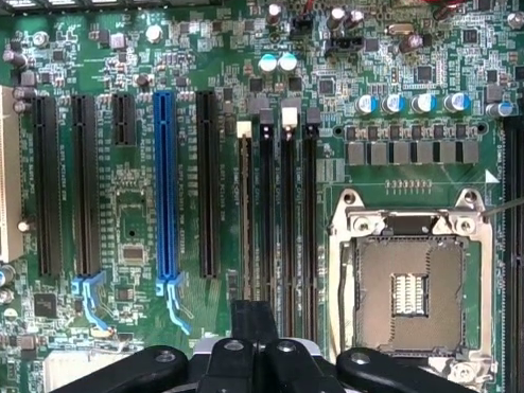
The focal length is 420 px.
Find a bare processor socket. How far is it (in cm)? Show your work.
Position in the image: (409, 290)
Opposite edges: (329, 288), (492, 288)
Size in pixels = 492 - 329 = 163 px
Actual size ≈ 7.7 cm
Depth = focal length · actual size / size in pixels = 420 · 7.7 / 163 = 19.8 cm
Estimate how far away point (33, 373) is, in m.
0.219
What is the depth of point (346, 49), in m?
0.190
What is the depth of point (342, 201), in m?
0.201
